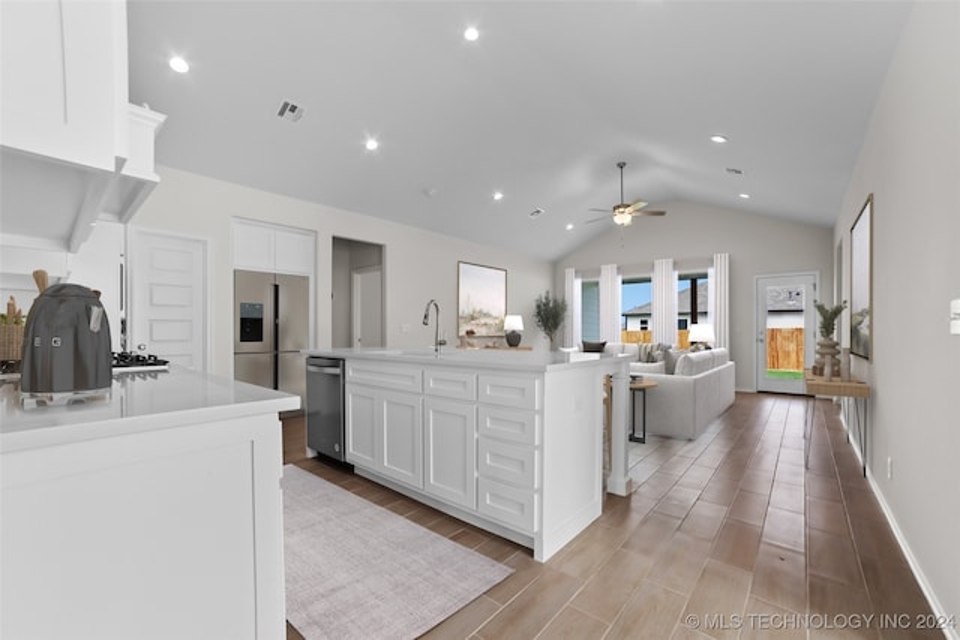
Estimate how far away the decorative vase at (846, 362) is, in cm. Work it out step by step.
Endpoints: (844, 347), (846, 380)
Real size ≈ 30.2 cm
Apparent size = √((846 − 844)² + (380 − 347)²) = 33 px
Focal length ≈ 430 px
Depth = focal length × real size ÷ apparent size = 430 × 30.2 ÷ 33 = 393.5 cm
